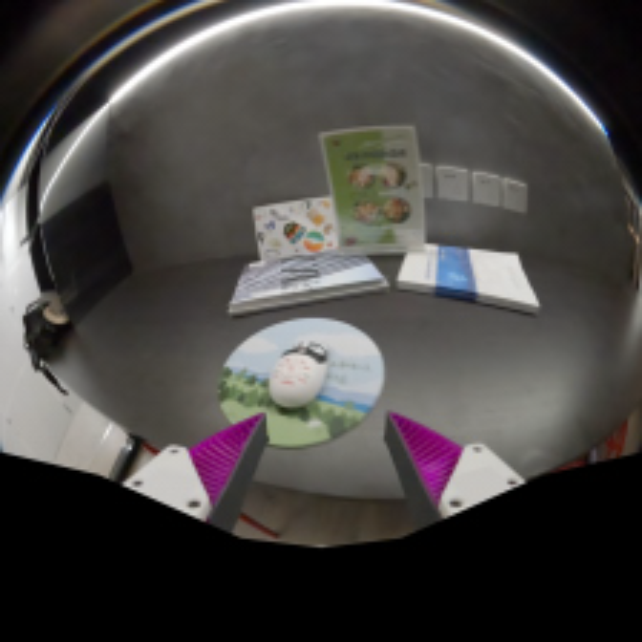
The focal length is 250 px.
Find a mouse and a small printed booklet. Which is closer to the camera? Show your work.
Mouse: pixel (296, 376), depth ≈ 26.9 cm
Small printed booklet: pixel (374, 173), depth ≈ 47.9 cm
Comparison: 26.9 < 47.9
Closer to the camera: mouse
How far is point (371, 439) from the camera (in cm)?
23.2
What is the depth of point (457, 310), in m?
0.390
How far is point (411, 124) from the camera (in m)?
0.441
